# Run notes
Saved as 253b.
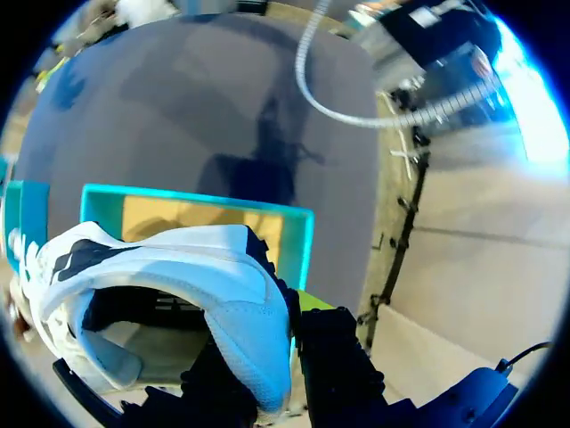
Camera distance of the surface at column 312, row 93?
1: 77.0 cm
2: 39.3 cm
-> 2
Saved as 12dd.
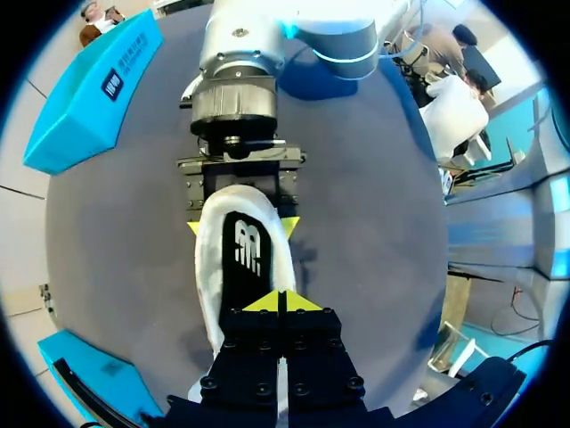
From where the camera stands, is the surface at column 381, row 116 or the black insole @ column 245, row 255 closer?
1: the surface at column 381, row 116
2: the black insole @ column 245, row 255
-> 2
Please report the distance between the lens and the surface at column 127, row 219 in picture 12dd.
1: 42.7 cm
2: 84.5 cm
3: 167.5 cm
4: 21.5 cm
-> 4
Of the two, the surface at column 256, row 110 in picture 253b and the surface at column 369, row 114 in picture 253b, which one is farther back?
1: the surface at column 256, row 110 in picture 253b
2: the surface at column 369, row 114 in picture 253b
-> 2
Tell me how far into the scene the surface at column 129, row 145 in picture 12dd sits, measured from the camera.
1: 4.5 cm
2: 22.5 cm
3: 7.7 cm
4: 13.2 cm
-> 2
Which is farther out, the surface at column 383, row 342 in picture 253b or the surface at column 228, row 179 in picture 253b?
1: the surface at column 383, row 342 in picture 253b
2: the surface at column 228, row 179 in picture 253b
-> 1
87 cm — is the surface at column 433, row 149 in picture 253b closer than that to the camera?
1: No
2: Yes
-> 1
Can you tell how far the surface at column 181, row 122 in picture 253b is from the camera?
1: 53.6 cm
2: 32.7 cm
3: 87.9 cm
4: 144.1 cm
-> 2
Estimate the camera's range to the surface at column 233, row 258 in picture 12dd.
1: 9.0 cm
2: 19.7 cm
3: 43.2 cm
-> 2
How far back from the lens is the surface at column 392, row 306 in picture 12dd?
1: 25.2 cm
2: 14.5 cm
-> 1
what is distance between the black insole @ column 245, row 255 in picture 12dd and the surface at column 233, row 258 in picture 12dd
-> 1.3 cm
